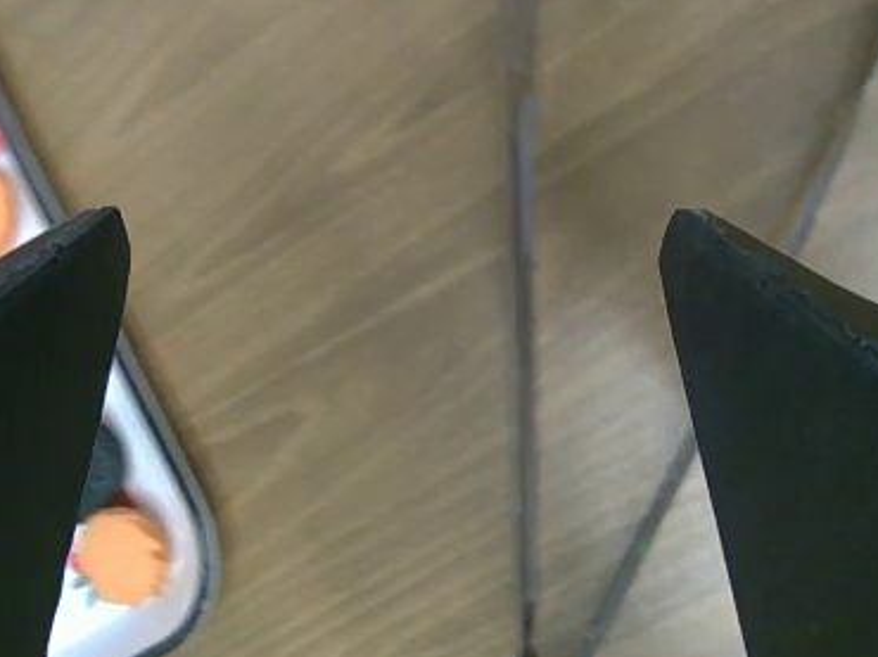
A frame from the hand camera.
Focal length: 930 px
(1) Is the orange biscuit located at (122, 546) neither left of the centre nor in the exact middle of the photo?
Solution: no
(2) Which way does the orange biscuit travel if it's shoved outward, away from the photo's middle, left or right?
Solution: left
